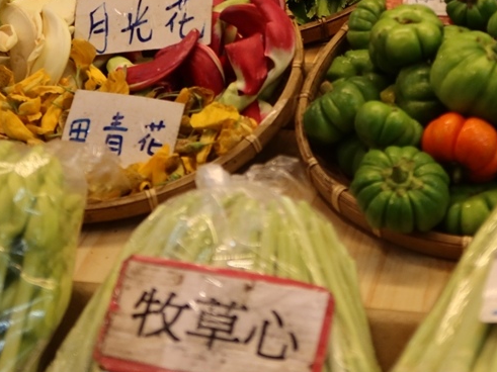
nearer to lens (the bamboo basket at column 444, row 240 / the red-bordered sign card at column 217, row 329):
the red-bordered sign card
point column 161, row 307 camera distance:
0.769 m
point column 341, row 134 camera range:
0.967 m
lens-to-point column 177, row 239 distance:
0.800 m
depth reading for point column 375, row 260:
0.923 m
